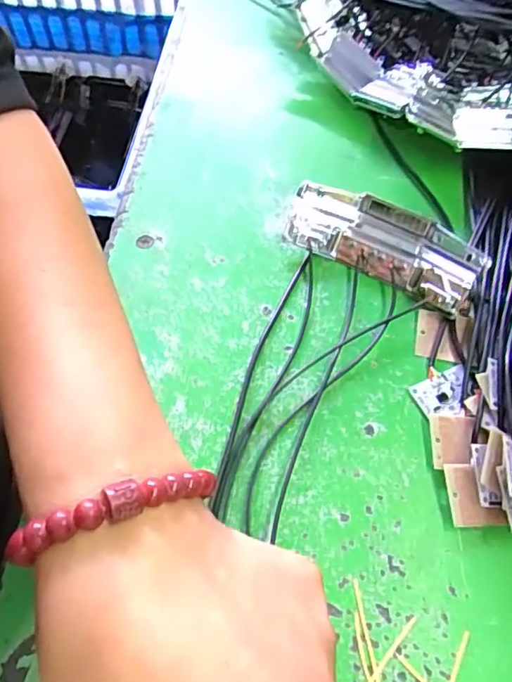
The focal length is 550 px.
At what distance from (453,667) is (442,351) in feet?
0.43

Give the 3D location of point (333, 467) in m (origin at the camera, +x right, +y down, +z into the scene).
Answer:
(0.033, 0.054, 0.236)

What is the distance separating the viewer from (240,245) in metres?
0.30

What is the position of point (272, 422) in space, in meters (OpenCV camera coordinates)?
(0.007, 0.037, 0.245)

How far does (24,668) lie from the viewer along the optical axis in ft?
0.65

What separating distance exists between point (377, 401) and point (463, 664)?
106 millimetres

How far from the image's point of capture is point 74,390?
0.562ft

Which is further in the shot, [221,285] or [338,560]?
[221,285]

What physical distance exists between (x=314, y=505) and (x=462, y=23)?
11.09 inches

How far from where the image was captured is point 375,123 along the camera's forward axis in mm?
352

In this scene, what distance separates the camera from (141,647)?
13.6 cm

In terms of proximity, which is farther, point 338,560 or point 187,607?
point 338,560

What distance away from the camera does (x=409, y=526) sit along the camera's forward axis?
22.4cm

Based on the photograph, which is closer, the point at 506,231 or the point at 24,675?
the point at 24,675

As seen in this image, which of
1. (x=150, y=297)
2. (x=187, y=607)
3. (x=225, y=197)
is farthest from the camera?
(x=225, y=197)

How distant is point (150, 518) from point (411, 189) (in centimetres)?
25.3

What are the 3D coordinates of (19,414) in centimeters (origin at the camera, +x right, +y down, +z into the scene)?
(-7.0, 2.2, 16.1)

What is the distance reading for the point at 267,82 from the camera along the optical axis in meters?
0.37

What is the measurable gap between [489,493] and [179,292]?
170mm

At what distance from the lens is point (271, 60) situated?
38.3 cm

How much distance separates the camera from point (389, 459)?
23.7cm

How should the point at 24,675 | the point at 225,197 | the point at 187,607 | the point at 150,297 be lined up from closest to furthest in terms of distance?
the point at 187,607 < the point at 24,675 < the point at 150,297 < the point at 225,197

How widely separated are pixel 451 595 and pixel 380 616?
3.0 centimetres
